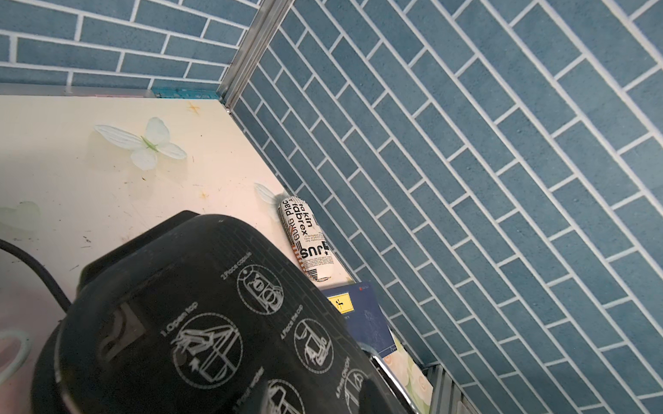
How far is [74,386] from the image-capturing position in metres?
0.07

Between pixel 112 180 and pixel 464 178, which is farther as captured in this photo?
pixel 464 178

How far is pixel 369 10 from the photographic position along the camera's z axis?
1.610 feet

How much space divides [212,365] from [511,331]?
606mm

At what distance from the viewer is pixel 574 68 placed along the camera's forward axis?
410mm

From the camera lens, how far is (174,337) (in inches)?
3.35

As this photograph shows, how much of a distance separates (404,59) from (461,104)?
0.11 m

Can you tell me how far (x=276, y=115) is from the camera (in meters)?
0.61

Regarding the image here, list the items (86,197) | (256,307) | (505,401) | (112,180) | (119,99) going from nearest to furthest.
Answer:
(256,307) → (86,197) → (112,180) → (119,99) → (505,401)

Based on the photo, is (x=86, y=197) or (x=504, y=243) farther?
(x=504, y=243)

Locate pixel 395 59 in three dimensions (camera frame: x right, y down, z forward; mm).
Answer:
(103, -227, 494)

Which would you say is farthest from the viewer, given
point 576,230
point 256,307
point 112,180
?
point 576,230

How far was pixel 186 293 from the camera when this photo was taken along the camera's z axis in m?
0.10

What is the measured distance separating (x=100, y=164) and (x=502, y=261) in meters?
0.62

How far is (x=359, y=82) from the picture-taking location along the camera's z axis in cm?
52.7

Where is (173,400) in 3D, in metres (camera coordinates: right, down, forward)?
(-0.044, 0.050, 0.075)

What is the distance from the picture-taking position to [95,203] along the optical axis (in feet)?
1.04

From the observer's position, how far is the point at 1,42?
1.019 ft

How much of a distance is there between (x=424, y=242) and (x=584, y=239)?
0.750 ft

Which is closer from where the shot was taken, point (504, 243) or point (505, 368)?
point (504, 243)

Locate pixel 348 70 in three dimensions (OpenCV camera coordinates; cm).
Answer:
(2.8, -22.7, 52.9)

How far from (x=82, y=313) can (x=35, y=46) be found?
440mm

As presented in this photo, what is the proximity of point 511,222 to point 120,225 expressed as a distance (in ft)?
1.85
